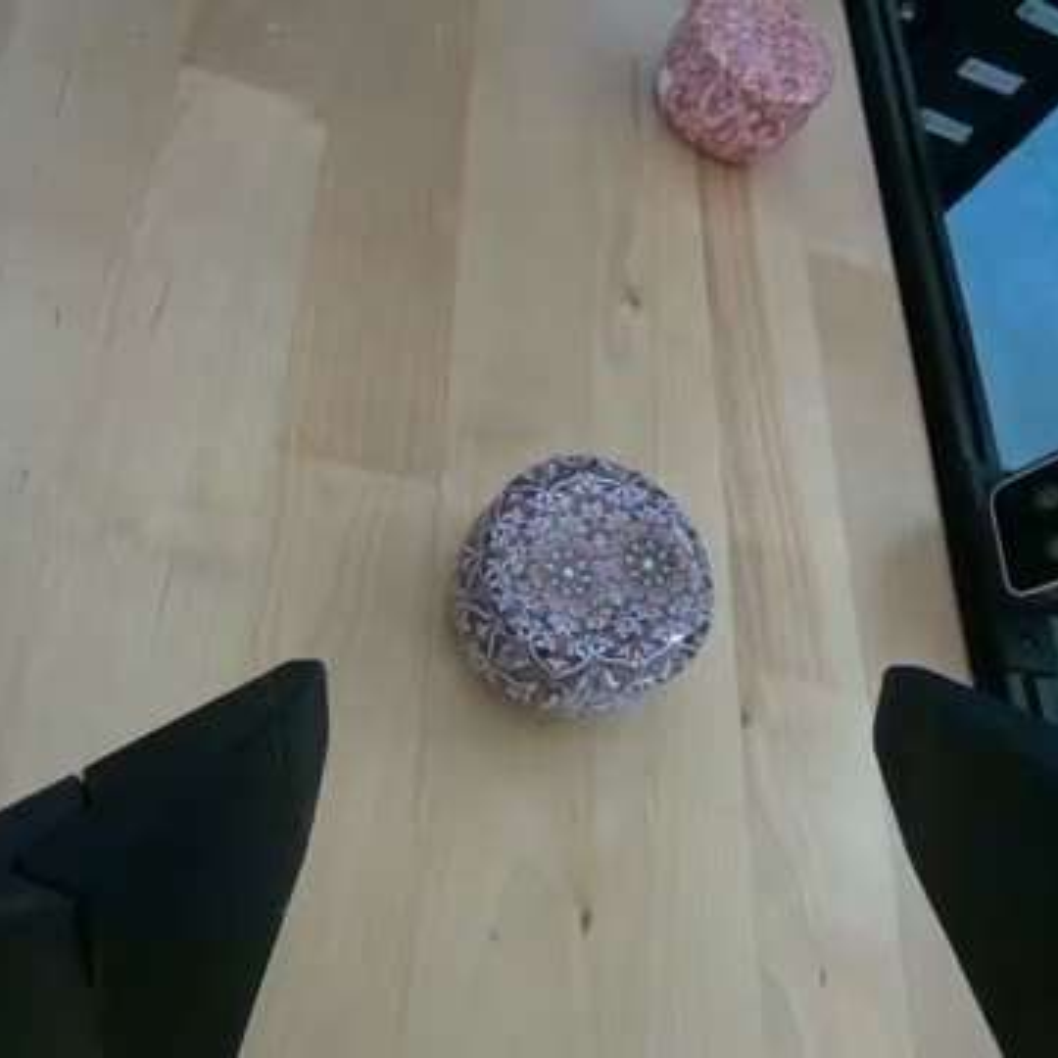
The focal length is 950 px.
**Question:** Can you tell whether the dark red patterned tin at (583, 583) is broader than 5 inches?
**Answer:** no

